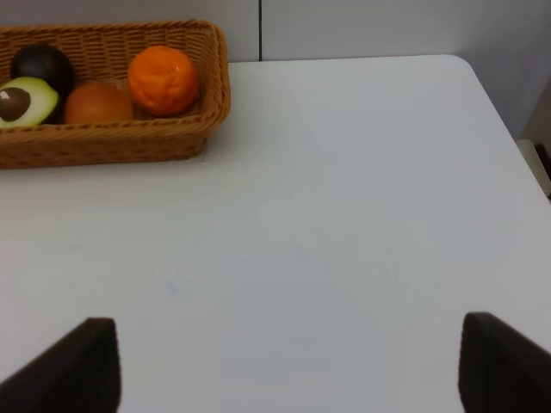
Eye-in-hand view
Q: Please tell me the depth of point (x=342, y=285) as seen from the camera.
A: 0.442 m.
Q: Distance of the tan basket at (x=214, y=82) from the lens?
A: 0.542 m.
Q: Give the 3D distance separating the tan basket at (x=214, y=82) and point (x=342, y=285).
A: 0.252 m.
Q: distance camera point (x=121, y=93)
A: 0.533 m.
Q: From this vantage point, how far off is point (x=293, y=217)?
A: 0.494 m.
Q: How far off is point (x=238, y=216) from whoever took this picture?
A: 0.493 m.
Q: Compute the depth of point (x=280, y=247) in camera coordinates.
A: 0.469 m.
Q: Let me know the depth of point (x=207, y=107).
A: 0.548 m.
